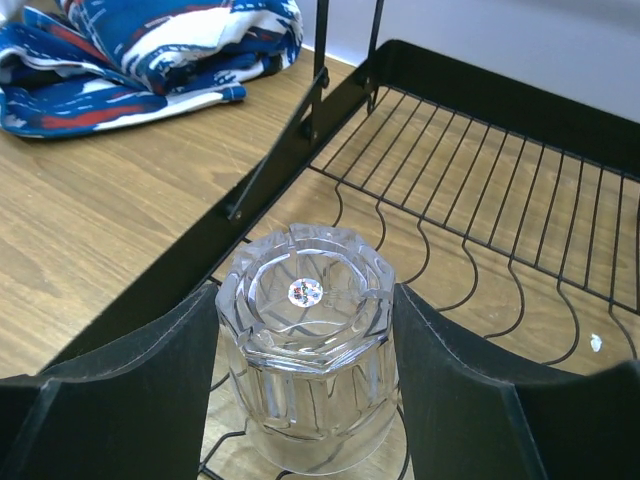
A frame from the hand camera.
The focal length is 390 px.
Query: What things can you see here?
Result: Clear cup, black wire rack, patterned cloth, gripper fingers, wood-grain surface.
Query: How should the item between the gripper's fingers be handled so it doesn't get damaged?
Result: Hold it with a gentle, steady grip and set it down softly, since it looks like it could crack or scratch.
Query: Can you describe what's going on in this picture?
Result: A gripper with two dark fingers is holding an upside-down clear cup, with a small round sticker on its base, at a black wire rack. The rack stands on a brown wood-grain surface, and a blue, white and red patterned cloth lies bunched up behind it.
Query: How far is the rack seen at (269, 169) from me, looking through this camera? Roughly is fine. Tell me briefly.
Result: Looks like 10 inches.
